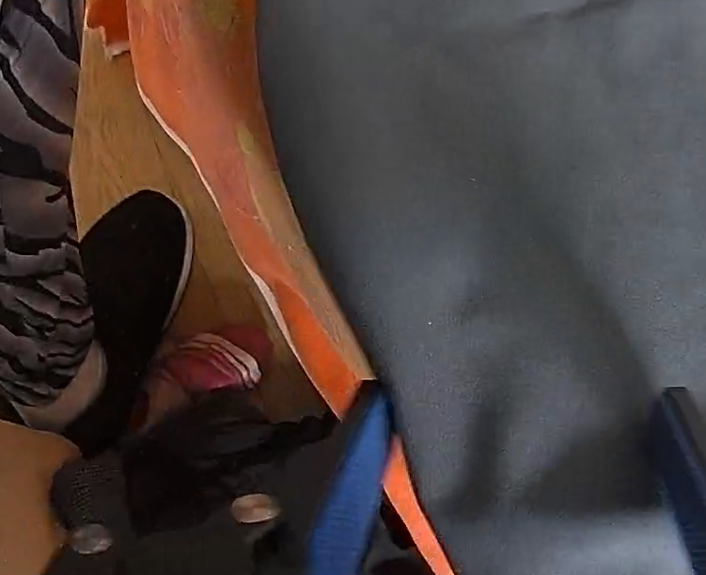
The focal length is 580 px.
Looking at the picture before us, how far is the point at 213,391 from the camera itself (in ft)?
1.42

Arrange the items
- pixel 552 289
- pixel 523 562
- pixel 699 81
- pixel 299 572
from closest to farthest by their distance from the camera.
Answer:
pixel 299 572 → pixel 523 562 → pixel 552 289 → pixel 699 81

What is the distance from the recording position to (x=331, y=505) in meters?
0.08

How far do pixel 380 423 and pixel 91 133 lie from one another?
557 millimetres

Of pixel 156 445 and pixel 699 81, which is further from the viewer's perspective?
pixel 156 445

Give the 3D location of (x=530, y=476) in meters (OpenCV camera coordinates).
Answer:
(0.034, 0.039, 0.109)

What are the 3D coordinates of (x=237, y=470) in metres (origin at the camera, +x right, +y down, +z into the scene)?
(-0.087, 0.127, 0.394)

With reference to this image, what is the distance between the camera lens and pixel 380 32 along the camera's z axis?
147 mm

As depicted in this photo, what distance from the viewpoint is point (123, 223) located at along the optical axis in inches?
18.34

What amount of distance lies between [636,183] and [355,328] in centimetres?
8.4

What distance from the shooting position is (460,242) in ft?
0.42

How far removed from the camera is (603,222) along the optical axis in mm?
133

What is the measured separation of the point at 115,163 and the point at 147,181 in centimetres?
4.4

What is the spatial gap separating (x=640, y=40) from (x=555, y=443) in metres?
0.13

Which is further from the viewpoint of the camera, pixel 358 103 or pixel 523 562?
pixel 358 103

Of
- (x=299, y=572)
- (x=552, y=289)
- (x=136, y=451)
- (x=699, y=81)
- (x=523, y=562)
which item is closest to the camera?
(x=299, y=572)

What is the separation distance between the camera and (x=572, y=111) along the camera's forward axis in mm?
146

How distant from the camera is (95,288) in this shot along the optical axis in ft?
1.41

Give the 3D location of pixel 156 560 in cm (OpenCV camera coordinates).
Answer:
(-3.1, 3.9, 7.5)

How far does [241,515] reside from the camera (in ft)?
0.26

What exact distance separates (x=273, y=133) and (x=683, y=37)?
0.449ft

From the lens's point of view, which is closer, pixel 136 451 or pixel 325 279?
pixel 325 279

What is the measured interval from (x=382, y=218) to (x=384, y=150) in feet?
0.06
